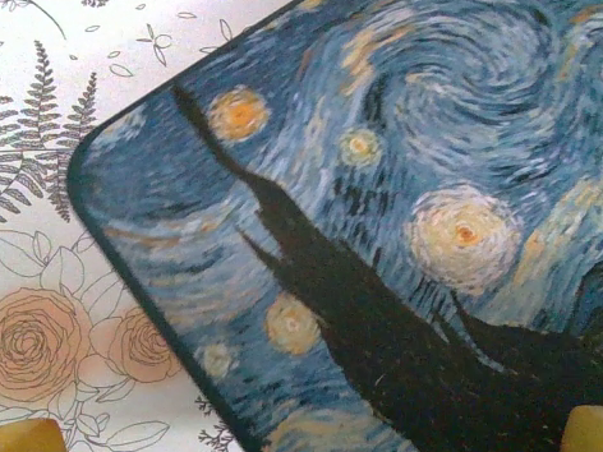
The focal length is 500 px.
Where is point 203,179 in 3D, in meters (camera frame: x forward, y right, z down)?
(0.107, -0.021, -0.010)

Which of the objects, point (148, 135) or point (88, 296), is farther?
point (88, 296)

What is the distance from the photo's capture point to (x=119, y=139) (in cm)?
11.0

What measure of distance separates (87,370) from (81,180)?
3.40 inches

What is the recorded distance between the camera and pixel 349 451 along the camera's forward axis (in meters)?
0.091

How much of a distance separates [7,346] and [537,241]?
16.7 cm

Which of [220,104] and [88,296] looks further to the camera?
[88,296]

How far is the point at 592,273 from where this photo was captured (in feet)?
0.341

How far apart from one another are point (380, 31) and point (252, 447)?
9.5 centimetres

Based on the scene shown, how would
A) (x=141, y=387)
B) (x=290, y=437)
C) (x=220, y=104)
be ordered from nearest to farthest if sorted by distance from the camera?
1. (x=290, y=437)
2. (x=220, y=104)
3. (x=141, y=387)

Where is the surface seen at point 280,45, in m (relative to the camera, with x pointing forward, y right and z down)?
(0.116, -0.005, -0.041)

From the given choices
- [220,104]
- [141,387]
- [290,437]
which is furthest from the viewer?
[141,387]

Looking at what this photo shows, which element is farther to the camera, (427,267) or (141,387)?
(141,387)

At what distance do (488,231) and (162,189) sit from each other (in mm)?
70

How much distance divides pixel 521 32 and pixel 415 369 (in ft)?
0.271

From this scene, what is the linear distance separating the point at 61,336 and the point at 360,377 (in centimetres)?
12.0

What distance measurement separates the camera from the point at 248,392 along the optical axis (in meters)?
0.095

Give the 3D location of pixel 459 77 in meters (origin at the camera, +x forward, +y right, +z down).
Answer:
(0.115, 0.036, -0.034)

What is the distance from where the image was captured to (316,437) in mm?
91

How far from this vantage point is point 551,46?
118mm

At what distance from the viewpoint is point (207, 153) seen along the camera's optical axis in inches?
4.29

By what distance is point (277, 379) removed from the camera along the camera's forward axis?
0.094 metres

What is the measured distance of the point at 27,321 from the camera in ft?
0.556
